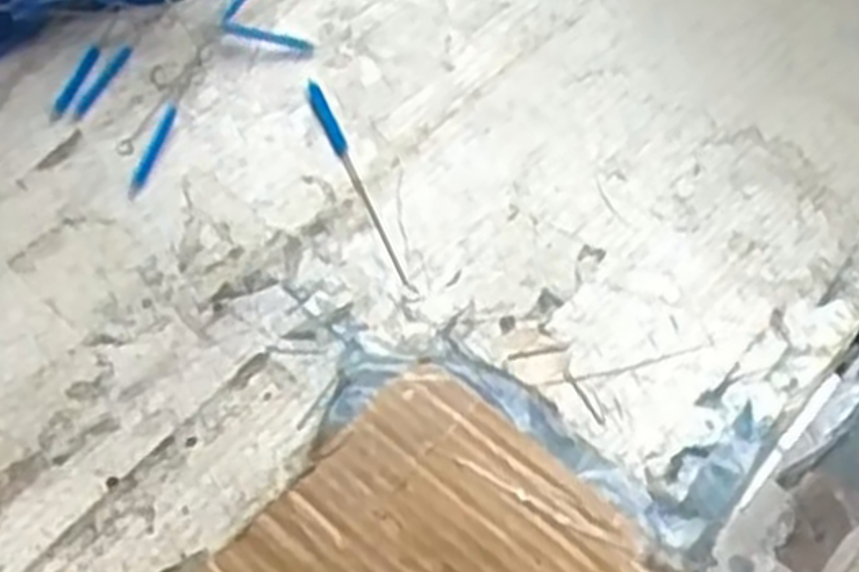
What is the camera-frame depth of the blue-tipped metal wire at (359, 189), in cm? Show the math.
Edge pixels: (308, 81), (411, 290)
True size across the view: about 10.4 cm
Size in the image = sqrt((411 - 308)^2 + (290 - 81)^2) = 233 px
Focal length: about 1190 px
Depth = focal length * true size / size in the image = 1190 * 10.4 / 233 = 53.1 cm
